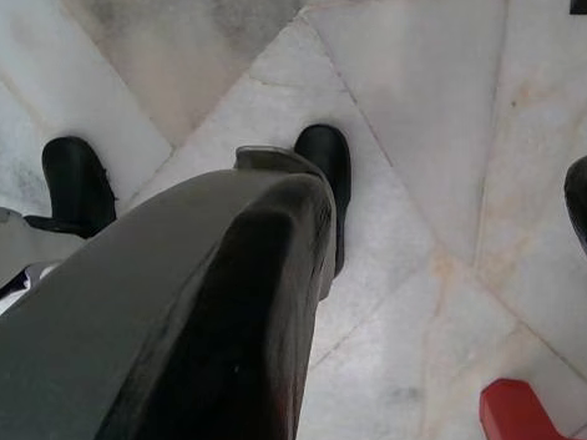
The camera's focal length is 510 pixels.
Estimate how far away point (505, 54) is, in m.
0.592
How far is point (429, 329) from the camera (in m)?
0.647
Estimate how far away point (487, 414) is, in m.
0.623
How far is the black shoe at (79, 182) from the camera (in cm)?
60.1
